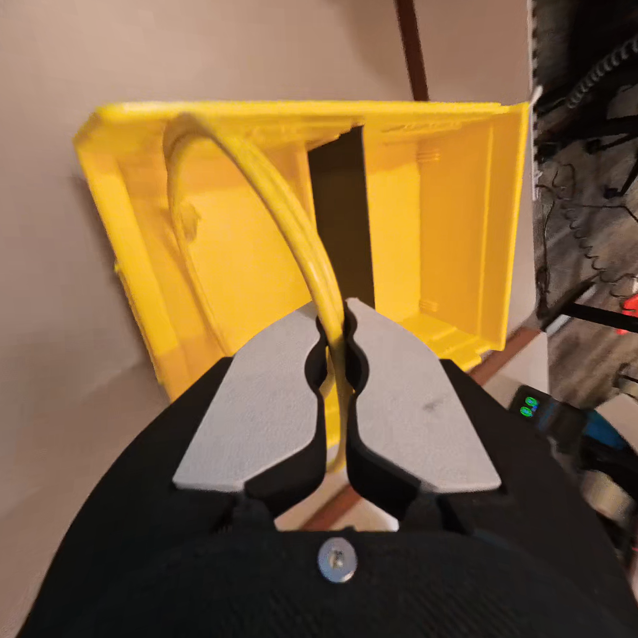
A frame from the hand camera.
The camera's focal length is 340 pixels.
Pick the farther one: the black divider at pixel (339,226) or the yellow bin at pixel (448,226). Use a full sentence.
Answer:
Measured from the camera, the farther of the black divider at pixel (339,226) and the yellow bin at pixel (448,226) is the yellow bin.
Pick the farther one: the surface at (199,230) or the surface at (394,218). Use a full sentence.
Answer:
Measured from the camera, the farther of the surface at (199,230) and the surface at (394,218) is the surface at (394,218).
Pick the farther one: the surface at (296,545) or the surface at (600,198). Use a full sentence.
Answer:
Measured from the camera, the farther of the surface at (296,545) and the surface at (600,198) is the surface at (600,198).
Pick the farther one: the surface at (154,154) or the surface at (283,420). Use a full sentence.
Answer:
Measured from the camera, the farther of the surface at (154,154) and the surface at (283,420) is the surface at (154,154).
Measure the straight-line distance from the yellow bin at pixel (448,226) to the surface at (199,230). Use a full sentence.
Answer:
The real-world distance between the yellow bin at pixel (448,226) and the surface at (199,230) is approximately 23.3 centimetres.
